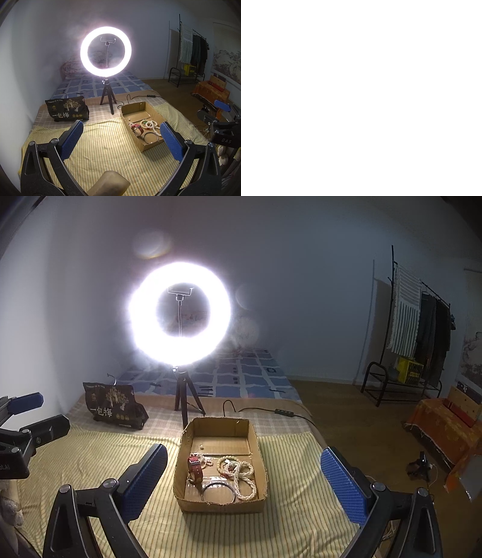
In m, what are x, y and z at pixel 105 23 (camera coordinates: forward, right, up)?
(1.296, -0.272, 1.307)

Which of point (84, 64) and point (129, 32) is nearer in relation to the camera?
point (84, 64)

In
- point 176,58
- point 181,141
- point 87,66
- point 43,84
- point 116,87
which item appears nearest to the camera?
point 181,141

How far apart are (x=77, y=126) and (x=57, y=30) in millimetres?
1315

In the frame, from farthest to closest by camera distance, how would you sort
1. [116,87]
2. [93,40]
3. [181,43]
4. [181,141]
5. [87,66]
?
[181,43] → [116,87] → [87,66] → [93,40] → [181,141]

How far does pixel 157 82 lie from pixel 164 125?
6.863ft

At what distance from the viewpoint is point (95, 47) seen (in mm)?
1399

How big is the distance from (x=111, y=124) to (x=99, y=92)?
0.433 metres

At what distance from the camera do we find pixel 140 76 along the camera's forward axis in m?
2.050

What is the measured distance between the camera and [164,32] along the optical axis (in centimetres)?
164.7

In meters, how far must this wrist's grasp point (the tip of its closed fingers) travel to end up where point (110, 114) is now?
0.428

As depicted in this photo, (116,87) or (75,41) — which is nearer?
(116,87)

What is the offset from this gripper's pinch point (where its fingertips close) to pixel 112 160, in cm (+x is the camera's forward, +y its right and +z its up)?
(16.0, -3.1, -21.7)

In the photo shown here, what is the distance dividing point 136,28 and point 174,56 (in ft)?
4.183

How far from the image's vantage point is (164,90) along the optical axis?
165.4cm

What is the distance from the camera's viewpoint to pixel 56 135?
0.354 m

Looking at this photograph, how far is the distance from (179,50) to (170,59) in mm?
493

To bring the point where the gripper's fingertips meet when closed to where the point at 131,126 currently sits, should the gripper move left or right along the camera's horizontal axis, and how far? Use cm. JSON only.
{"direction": "right", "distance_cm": 5.0}

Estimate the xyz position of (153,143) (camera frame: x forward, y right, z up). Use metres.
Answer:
(0.300, 0.123, -0.179)

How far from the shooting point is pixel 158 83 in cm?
196.9

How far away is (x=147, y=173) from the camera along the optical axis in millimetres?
238

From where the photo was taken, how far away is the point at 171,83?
197.8 cm

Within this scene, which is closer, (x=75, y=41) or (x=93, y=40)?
(x=93, y=40)

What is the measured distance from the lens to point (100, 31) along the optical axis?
1.131 feet

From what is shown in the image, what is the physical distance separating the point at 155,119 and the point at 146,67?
174.3cm

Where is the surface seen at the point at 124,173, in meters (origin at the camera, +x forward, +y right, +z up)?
(0.244, 0.013, -0.280)

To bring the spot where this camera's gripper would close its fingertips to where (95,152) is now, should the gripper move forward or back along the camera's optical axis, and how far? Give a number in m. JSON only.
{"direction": "forward", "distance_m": 0.187}
